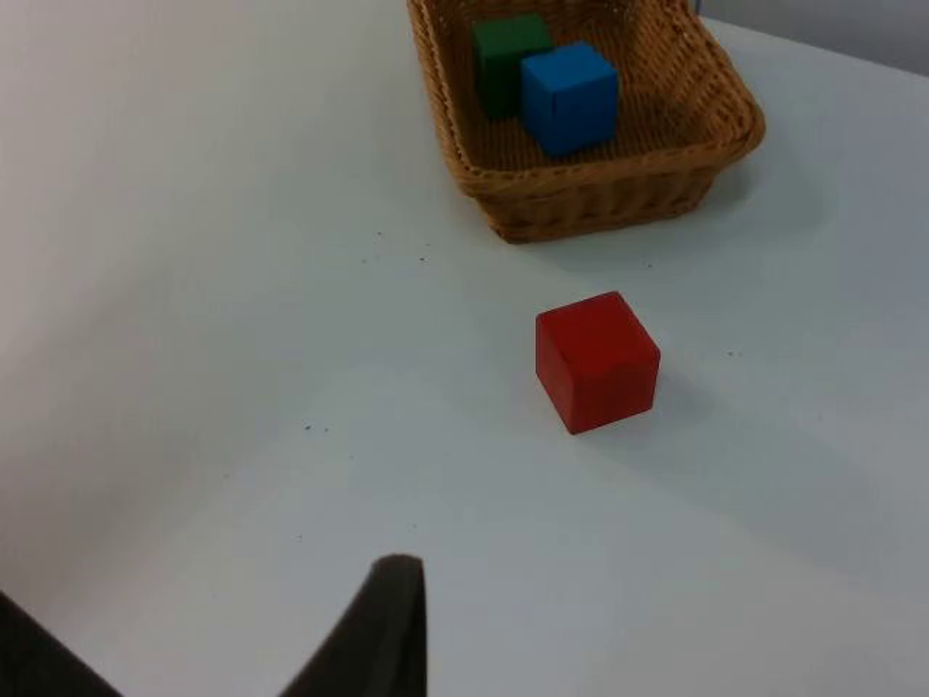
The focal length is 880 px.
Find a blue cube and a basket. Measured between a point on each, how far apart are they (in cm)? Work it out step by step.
Blue cube: at (569, 109), depth ≈ 59.1 cm
Basket: at (691, 119), depth ≈ 60.7 cm
Difference across the image ≈ 8.5 cm
Depth difference = 60.7 - 59.1 = 1.6 cm
Total distance = sqrt(difference across the image^2 + depth difference^2) = sqrt(8.5^2 + 1.6^2) = 8.6 cm
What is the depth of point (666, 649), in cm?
39.8
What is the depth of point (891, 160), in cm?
61.1
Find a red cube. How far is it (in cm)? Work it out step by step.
Position in the image: (598, 356)
Edges: (578, 302), (617, 418)
Size in pixels = sqrt((617 - 578)^2 + (418 - 302)^2) = 122 px
Actual size ≈ 6.6 cm
Distance from the camera = focal length * actual size / size in pixels = 880 * 6.6 / 122 = 47.6 cm
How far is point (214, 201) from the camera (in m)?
0.63
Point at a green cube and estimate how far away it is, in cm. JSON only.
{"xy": [504, 42], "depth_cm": 62.3}
